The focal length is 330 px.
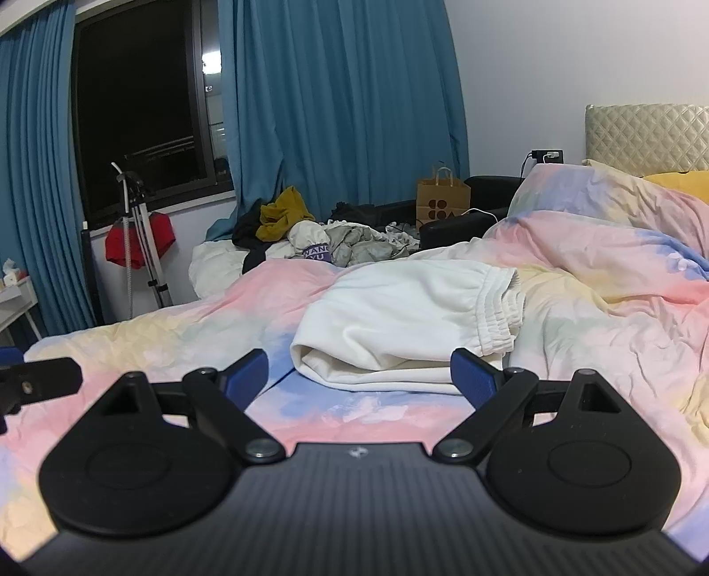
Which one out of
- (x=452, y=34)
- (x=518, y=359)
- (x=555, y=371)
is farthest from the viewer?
(x=452, y=34)

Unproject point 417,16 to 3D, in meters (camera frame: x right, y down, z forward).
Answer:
(0.359, -1.710, 1.623)

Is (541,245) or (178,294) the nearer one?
(541,245)

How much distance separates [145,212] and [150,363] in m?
1.071

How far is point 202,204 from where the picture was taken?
165.5 cm

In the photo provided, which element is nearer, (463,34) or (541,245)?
(541,245)

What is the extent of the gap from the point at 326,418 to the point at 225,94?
1.647 m

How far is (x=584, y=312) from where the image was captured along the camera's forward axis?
1.604ft

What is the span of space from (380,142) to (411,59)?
61.6cm

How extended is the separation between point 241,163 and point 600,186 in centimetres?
153.7

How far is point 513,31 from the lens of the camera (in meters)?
1.285

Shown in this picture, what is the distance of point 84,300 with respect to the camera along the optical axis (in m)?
1.407

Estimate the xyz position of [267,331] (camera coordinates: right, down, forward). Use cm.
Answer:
(-16.6, 9.0, 56.5)

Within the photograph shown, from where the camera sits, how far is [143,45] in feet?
4.366

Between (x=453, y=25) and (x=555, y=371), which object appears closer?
(x=555, y=371)

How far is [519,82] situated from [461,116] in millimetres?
539

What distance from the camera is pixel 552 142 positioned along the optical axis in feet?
4.500

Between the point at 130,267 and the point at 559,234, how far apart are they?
1.840 metres

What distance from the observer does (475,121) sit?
185.8cm

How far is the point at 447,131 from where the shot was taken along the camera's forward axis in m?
1.950

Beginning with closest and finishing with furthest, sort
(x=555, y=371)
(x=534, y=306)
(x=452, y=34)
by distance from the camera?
(x=555, y=371) < (x=534, y=306) < (x=452, y=34)

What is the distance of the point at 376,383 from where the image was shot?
1.403ft

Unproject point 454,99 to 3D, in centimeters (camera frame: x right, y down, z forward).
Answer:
(60.2, -117.7, 187.0)
